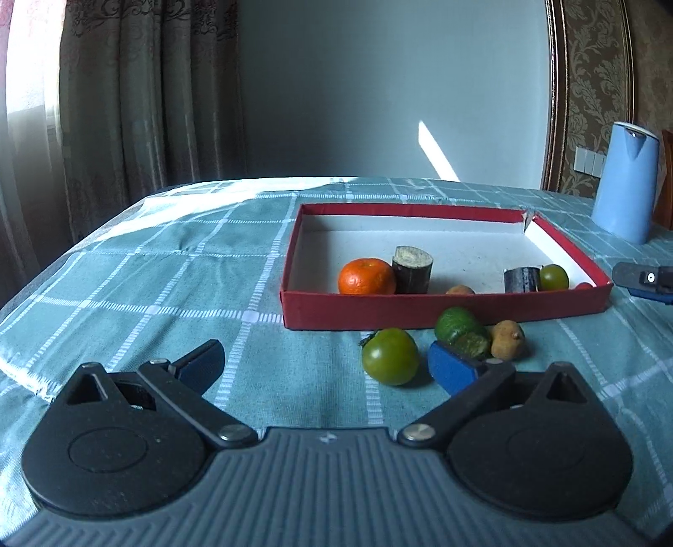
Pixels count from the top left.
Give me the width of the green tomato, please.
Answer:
Around 0.034 m.
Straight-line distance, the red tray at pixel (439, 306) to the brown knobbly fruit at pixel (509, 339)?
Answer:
Around 0.055 m.
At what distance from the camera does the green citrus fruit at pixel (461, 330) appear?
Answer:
Around 0.186 m.
